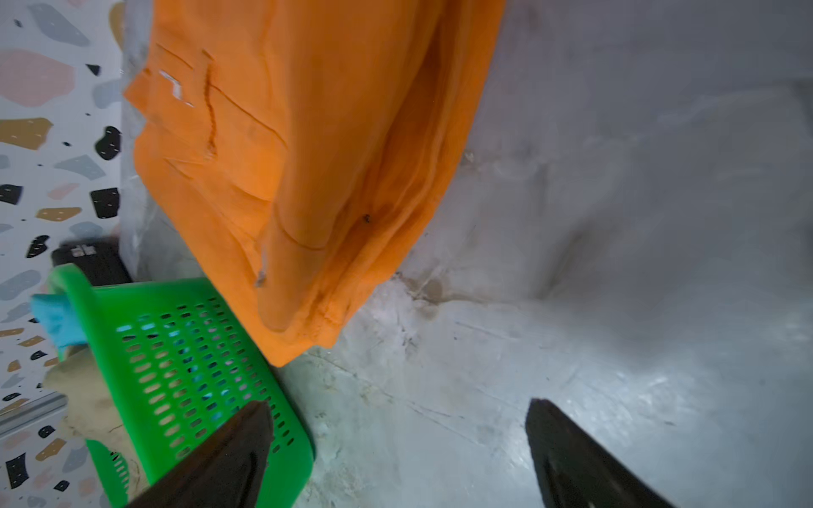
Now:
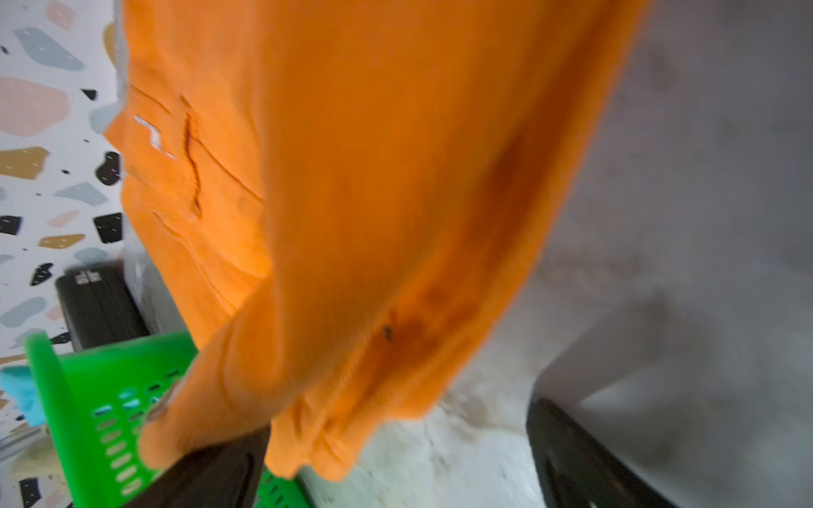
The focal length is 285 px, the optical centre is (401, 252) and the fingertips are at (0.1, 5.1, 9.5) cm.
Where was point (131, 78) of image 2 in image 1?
[155, 40]
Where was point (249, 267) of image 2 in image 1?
[258, 191]
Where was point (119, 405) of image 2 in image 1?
[140, 331]
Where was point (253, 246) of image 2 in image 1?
[261, 170]
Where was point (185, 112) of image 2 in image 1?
[206, 63]
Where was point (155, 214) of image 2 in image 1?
[169, 163]
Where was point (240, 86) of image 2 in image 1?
[258, 32]
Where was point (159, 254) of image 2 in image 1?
[170, 202]
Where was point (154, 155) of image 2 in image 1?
[175, 104]
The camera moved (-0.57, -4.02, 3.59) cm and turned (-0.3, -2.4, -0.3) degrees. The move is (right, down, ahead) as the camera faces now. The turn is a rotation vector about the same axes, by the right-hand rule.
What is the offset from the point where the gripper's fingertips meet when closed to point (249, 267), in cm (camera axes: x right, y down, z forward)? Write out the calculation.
Same point in image 1: (258, 191)
Lens distortion: small, but non-square pixels can throw off triangulation
Depth by eye ≈ 12.9 cm
Right of the camera = (x − centre x) × depth / focal length = (249 − 401) × 12.9 / 285 = -6.9 cm
Down from the camera = (y − centre y) × depth / focal length = (267 − 252) × 12.9 / 285 = 0.7 cm
From the fingertips = (right, down, depth) − fingertips = (-6.9, 0.7, 12.9) − (0.1, 5.1, 9.5) = (-7.0, -4.4, 3.4) cm
Would closing now pinch that exact spot? no
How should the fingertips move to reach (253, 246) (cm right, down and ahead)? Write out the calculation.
Same point in image 1: (261, 170)
Lens distortion: small, but non-square pixels can throw off triangulation
Depth by eye ≈ 12.0 cm
Right of the camera = (x − centre x) × depth / focal length = (253 − 401) × 12.0 / 285 = -6.2 cm
Down from the camera = (y − centre y) × depth / focal length = (246 − 252) × 12.0 / 285 = -0.3 cm
From the fingertips = (right, down, depth) − fingertips = (-6.2, -0.3, 12.0) − (0.1, 5.1, 9.5) = (-6.3, -5.4, 2.5) cm
Would closing now pinch that exact spot? no
